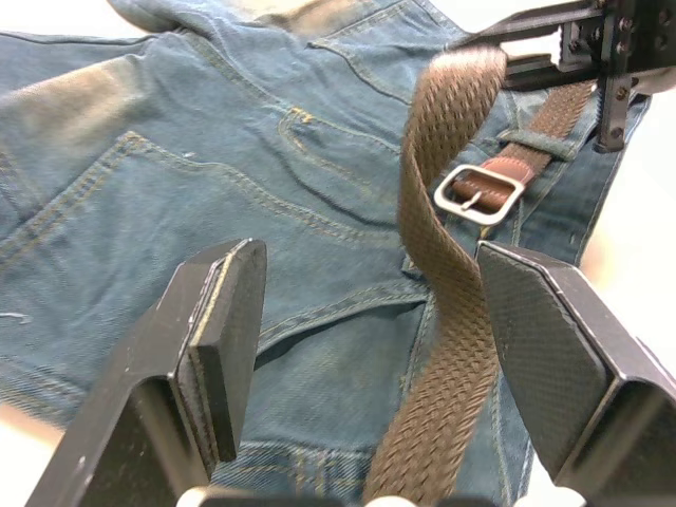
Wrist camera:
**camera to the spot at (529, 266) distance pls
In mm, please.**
The spot at (529, 266) appears at a camera distance of 79 mm.

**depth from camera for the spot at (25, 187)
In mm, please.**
The camera sees the spot at (25, 187) at a depth of 235 mm.

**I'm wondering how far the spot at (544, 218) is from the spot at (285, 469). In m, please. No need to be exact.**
The 3D distance between the spot at (285, 469) and the spot at (544, 218) comes to 0.21 m.

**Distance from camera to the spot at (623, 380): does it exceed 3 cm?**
Yes.

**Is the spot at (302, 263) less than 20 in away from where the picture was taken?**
Yes.

